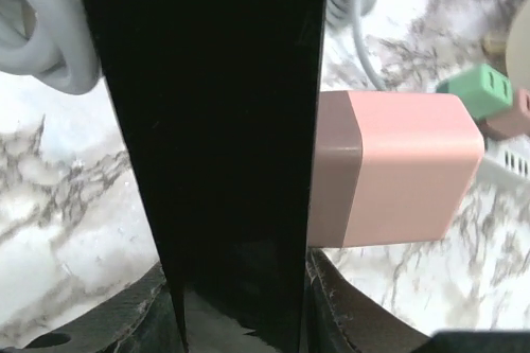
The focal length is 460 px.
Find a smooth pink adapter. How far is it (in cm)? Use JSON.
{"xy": [400, 148], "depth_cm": 11.1}
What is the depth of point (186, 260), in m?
0.095
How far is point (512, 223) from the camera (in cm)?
46.9
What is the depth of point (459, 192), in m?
0.121
